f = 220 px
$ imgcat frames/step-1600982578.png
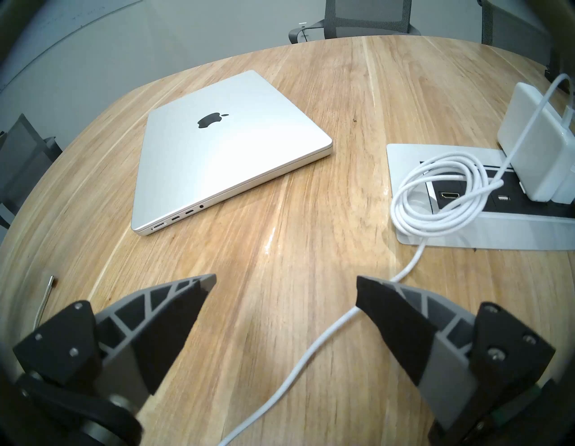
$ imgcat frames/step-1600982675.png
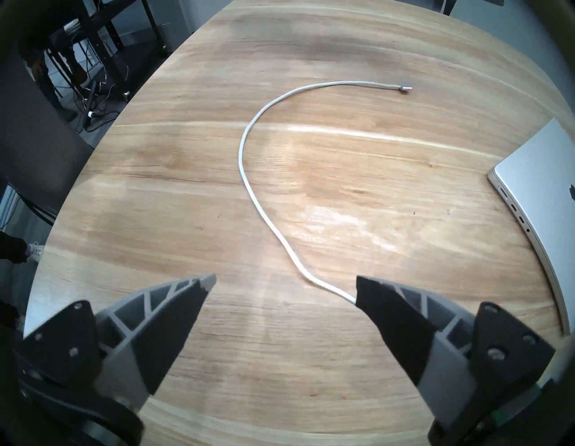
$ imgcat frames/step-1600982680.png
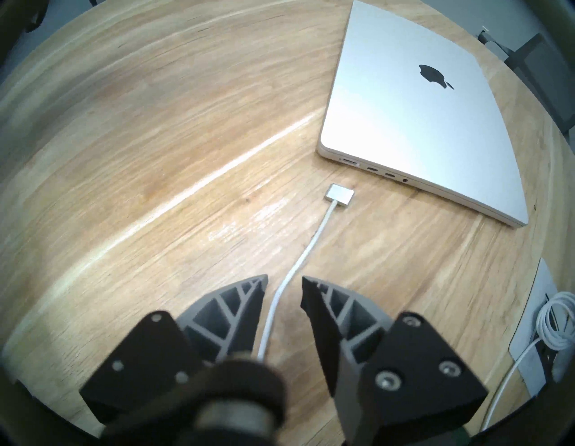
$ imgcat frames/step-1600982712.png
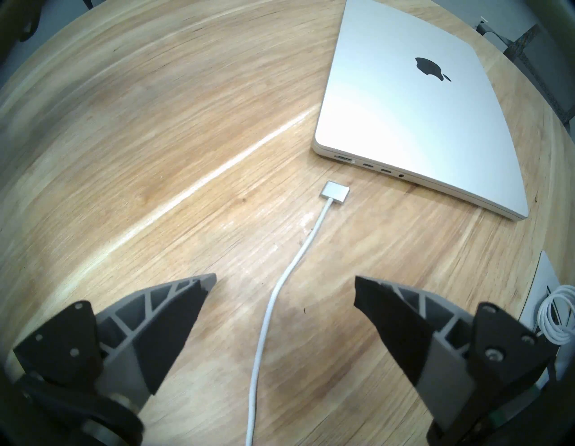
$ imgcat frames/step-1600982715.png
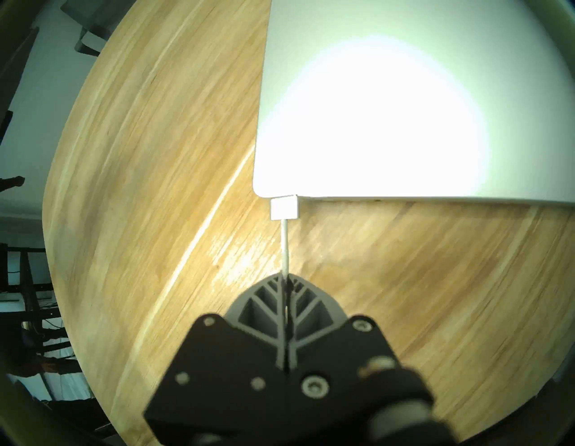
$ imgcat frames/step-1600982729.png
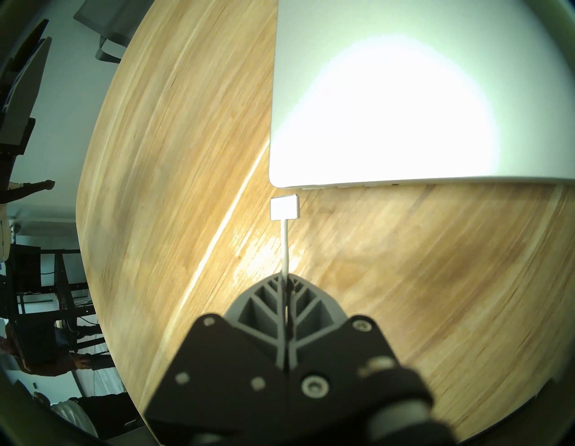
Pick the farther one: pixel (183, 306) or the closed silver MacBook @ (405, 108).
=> pixel (183, 306)
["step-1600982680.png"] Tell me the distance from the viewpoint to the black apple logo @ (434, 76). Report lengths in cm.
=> 21.4
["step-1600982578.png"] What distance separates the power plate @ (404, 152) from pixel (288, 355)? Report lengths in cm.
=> 21.1
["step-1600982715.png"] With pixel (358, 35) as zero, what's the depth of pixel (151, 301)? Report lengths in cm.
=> 7.7
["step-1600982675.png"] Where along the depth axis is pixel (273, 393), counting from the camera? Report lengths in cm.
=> 13.8
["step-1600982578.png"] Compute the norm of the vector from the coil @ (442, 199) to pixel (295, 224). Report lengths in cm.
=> 12.6
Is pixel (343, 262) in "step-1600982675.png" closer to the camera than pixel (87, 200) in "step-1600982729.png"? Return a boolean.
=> True
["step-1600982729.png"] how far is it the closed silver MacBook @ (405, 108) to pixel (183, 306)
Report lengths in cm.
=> 24.0
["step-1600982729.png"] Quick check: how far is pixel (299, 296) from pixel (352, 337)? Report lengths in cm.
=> 3.4
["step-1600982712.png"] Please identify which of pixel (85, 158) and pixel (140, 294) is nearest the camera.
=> pixel (140, 294)
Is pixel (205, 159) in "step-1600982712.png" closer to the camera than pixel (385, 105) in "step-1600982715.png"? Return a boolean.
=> False
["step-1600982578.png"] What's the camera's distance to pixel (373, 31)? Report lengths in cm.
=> 90.4
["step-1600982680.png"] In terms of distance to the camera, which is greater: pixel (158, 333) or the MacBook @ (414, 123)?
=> MacBook @ (414, 123)
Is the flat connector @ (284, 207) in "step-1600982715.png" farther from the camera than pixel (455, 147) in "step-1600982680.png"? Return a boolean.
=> False
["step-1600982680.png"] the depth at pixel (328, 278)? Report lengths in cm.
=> 14.2
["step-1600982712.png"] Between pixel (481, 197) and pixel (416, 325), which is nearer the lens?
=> pixel (416, 325)
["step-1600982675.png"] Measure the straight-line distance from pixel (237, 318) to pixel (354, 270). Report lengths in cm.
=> 9.8
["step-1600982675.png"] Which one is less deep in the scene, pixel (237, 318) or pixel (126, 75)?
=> pixel (237, 318)
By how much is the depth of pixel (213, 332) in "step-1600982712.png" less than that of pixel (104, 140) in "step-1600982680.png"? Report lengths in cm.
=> 3.2
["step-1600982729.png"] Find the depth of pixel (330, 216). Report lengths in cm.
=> 13.5
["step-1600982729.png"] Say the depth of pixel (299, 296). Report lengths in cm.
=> 9.5
